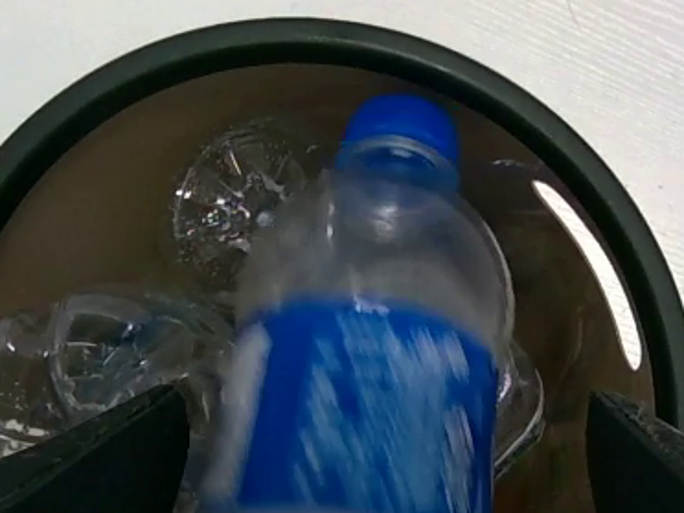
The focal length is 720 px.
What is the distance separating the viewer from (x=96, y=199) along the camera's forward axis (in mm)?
208

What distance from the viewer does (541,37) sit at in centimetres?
42.9

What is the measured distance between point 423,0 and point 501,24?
0.048 m

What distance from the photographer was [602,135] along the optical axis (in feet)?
1.375

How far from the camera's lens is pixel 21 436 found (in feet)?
0.609

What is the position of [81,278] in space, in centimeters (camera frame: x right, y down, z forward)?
(-7.2, 0.7, 20.9)

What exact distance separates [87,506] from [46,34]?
419mm

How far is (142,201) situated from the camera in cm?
21.1

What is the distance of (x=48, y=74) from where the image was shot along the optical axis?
46.0 cm

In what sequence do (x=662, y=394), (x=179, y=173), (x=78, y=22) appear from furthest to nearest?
(x=78, y=22) > (x=179, y=173) > (x=662, y=394)

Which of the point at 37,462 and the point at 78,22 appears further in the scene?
the point at 78,22

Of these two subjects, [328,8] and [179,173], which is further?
[328,8]

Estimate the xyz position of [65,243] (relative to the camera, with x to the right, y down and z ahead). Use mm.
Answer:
(-76, -3, 207)

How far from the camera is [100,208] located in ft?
0.685

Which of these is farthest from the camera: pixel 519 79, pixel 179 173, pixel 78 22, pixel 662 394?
pixel 78 22

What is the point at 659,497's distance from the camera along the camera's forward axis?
0.098 metres

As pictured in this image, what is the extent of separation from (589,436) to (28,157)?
15.6cm

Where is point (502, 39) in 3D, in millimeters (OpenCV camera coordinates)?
(96, -128, 432)

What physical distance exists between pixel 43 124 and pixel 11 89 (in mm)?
296

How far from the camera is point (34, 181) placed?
0.202 m

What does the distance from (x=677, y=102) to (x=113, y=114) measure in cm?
33.9

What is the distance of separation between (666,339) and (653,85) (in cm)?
29.1
